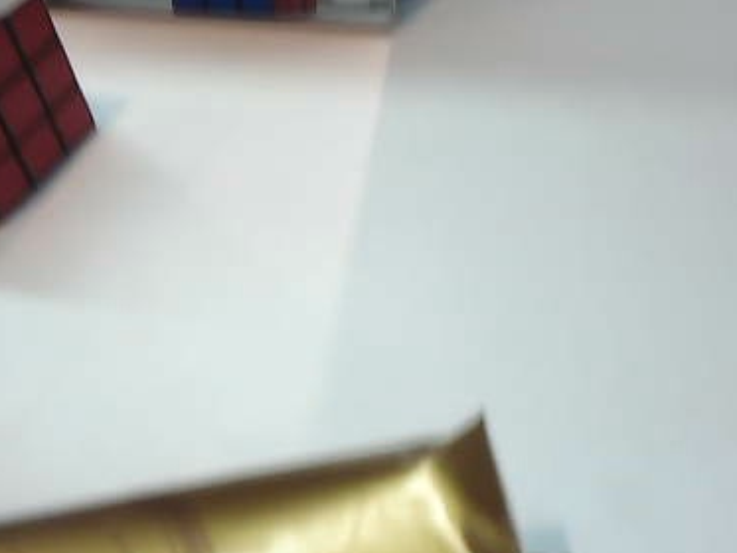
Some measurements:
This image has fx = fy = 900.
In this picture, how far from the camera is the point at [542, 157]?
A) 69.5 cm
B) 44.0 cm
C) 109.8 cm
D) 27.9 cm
D)
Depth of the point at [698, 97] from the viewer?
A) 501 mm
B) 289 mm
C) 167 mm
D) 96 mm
B)
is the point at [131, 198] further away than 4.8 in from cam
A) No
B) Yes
B)
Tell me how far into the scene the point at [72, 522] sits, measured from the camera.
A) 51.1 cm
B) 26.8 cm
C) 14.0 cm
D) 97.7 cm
C)
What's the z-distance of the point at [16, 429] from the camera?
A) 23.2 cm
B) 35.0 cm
A)
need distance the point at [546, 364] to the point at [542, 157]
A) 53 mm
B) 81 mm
B)
